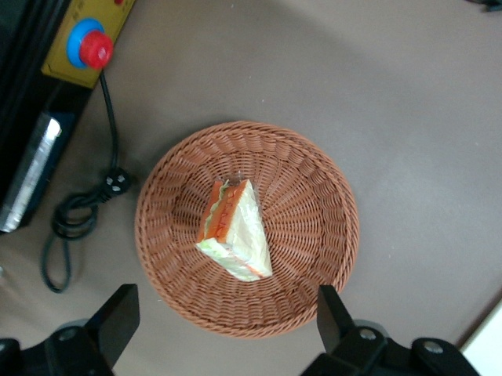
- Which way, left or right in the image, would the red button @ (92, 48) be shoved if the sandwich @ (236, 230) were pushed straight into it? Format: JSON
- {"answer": "left"}
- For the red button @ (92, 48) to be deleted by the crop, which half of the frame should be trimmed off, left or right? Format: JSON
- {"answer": "left"}
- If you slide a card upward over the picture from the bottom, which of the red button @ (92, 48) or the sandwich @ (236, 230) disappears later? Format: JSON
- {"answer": "the red button"}
